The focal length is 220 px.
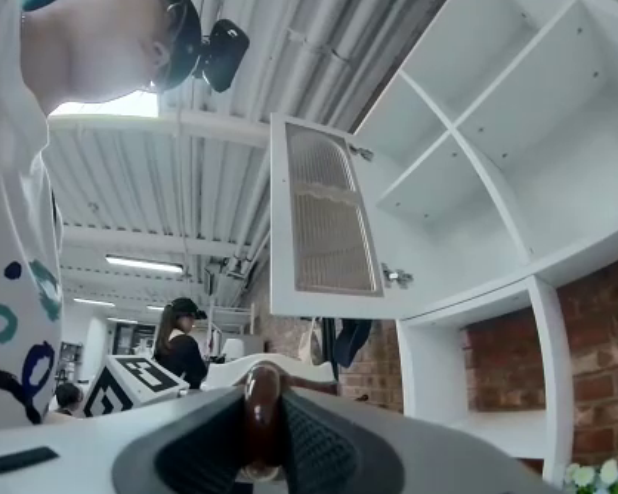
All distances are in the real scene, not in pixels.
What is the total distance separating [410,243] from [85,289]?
596.2 centimetres

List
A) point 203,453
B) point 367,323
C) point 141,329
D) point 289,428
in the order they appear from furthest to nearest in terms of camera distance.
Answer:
1. point 141,329
2. point 367,323
3. point 289,428
4. point 203,453

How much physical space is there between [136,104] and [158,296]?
384.0cm

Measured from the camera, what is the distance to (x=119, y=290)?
352.6cm

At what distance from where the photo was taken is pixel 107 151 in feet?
5.140

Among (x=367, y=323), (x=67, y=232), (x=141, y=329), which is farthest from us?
(x=141, y=329)

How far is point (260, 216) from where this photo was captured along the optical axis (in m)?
2.215

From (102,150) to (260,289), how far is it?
2.487 meters

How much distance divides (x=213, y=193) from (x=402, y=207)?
2196 millimetres

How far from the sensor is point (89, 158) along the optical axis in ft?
5.108

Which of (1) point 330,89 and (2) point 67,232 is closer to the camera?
(1) point 330,89

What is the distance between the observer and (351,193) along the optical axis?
0.630 metres

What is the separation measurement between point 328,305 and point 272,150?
0.441 metres

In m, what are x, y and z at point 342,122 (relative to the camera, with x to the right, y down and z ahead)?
(0.236, -0.814, 1.422)

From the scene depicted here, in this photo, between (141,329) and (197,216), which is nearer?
(197,216)

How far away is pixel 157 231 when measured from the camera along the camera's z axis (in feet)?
9.033

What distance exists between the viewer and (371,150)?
2.638ft

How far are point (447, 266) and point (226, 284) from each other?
3.468 m

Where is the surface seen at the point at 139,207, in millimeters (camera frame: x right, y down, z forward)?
(-2067, -563, 2296)

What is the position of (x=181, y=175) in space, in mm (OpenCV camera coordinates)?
(-1270, -779, 2029)

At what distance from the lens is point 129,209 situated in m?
2.279

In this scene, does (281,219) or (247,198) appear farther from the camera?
(247,198)

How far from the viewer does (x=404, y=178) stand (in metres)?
0.563
